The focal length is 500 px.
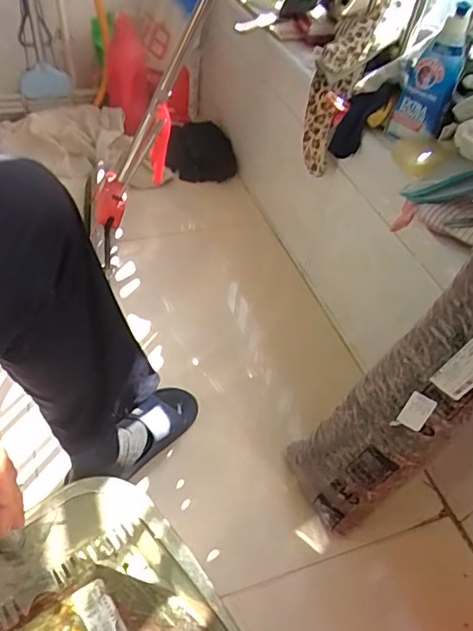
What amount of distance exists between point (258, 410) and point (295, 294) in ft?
1.616

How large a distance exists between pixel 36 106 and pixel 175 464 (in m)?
1.144

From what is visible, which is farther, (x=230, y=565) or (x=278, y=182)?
(x=278, y=182)

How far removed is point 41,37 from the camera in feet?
4.444

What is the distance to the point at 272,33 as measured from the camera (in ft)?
3.459

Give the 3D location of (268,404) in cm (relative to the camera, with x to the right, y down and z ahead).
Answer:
(10.7, 30.2, 168.3)

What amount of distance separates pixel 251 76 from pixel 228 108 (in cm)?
17.2

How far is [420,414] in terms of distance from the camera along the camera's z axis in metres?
0.614

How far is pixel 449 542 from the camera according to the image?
754 millimetres

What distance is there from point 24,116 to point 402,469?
4.257 ft

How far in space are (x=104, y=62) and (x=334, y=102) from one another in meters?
0.821

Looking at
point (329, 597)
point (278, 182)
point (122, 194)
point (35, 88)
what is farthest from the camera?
point (35, 88)

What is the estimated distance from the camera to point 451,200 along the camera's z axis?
2.209ft

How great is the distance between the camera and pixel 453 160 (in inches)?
26.86

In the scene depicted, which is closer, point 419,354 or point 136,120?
point 419,354

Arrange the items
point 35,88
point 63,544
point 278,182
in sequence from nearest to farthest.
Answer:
point 63,544
point 278,182
point 35,88

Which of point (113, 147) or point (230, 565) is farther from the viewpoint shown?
point (113, 147)

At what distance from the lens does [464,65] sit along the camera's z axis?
75.8 cm

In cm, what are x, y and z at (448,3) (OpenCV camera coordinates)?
(40.3, -59.4, 99.6)

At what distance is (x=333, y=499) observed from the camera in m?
0.718

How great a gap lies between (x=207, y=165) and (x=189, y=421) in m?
0.728

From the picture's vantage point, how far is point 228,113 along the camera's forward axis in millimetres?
1361

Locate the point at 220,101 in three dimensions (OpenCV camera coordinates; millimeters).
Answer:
(-44, -574, 1371)
